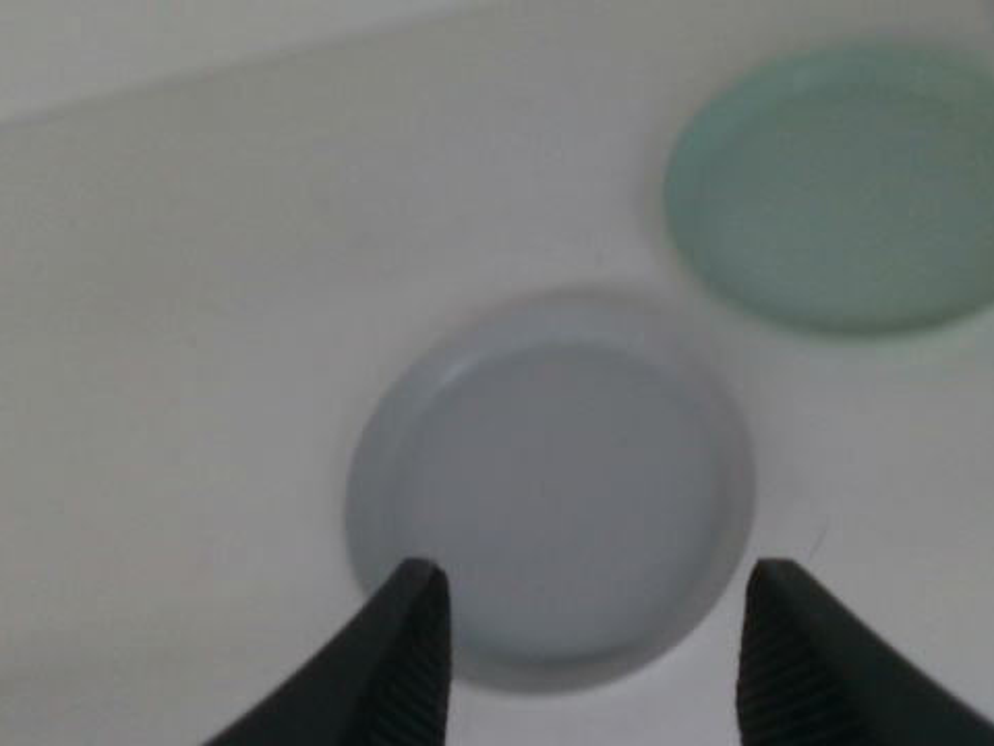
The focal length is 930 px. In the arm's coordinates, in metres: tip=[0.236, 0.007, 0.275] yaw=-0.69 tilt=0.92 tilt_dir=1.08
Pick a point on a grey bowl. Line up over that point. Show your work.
Grey bowl: at (556, 488)
Where the gripper would land: below the image
Gap right in the image ≈ -0.066 m
Gap up in the image ≈ 0.140 m
Image right, in the arm's axes = (cos(yaw), sin(yaw)) = (cos(-0.69), sin(-0.69)) = (0.771, -0.637)
Image up, in the arm's axes = (-sin(yaw), cos(yaw)) = (0.637, 0.771)
Move = gap right * image right + gap up * image up = -0.066 * (0.771, -0.637) + 0.140 * (0.637, 0.771) = (0.038, 0.150) m
Target = tip + move = (0.236, 0.007) + (0.038, 0.150) = (0.274, 0.157) m
Length of the move = sqrt(0.038^2 + 0.150^2) = 0.155 m
Lined up to begin with (within 0.02 m)? 0.155 >= 0.02, so no
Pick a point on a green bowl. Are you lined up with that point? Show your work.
Green bowl: at (860, 189)
Where the gripper would land: below the image
Gap right in the image ≈ 0.086 m
Gap up in the image ≈ 0.281 m
Image right, in the arm's axes = (cos(yaw), sin(yaw)) = (cos(-0.69), sin(-0.69)) = (0.771, -0.637)
Image up, in the arm's axes = (-sin(yaw), cos(yaw)) = (0.637, 0.771)
Move = gap right * image right + gap up * image up = 0.086 * (0.771, -0.637) + 0.281 * (0.637, 0.771) = (0.245, 0.162) m
Target = tip + move = (0.236, 0.007) + (0.245, 0.162) = (0.481, 0.169) m
Length of the move = sqrt(0.245^2 + 0.162^2) = 0.294 m
Lined up (within 0.02 m)? 0.294 >= 0.02, so no
